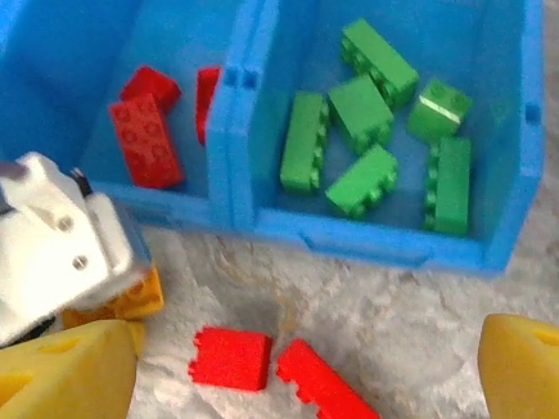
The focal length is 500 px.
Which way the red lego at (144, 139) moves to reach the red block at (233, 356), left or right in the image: right.
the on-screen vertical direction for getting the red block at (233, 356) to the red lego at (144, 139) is up
